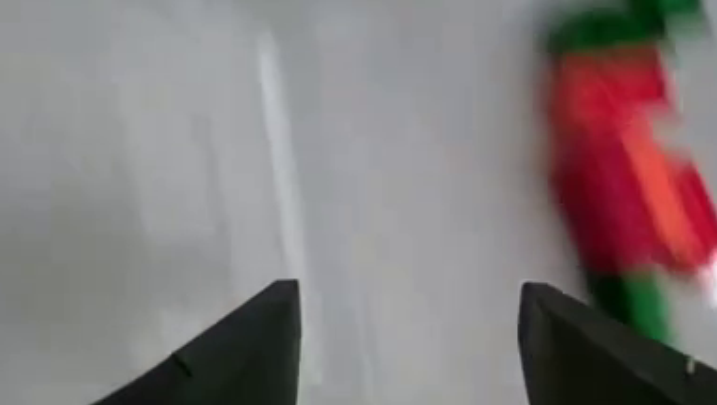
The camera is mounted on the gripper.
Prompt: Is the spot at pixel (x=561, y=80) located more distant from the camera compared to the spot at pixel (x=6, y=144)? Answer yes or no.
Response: Yes

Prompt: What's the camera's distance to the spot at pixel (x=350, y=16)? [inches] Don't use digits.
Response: Eleven inches

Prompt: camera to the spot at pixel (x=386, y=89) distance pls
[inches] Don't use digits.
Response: Eleven inches

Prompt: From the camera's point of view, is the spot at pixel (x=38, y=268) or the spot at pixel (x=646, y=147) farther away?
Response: The spot at pixel (x=646, y=147)

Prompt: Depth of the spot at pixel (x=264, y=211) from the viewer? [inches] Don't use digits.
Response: Ten inches

